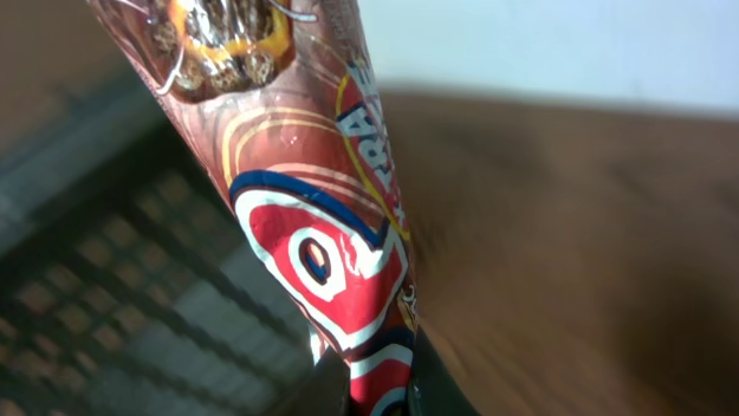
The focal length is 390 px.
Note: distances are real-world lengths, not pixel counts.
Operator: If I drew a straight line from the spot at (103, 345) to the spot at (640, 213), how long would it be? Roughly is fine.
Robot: About 407 millimeters apart.
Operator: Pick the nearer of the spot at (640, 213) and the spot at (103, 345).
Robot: Going with the spot at (103, 345).
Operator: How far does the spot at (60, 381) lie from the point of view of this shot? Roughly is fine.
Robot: Estimated at 220 millimeters.
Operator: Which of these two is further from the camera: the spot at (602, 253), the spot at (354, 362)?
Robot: The spot at (602, 253) is farther.
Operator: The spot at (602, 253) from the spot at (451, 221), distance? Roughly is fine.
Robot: It comes to 146 millimeters.
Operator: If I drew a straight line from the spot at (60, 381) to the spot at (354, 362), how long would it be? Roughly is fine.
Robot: Just about 239 millimeters.
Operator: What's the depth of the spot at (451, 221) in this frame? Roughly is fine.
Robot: The depth is 412 millimeters.
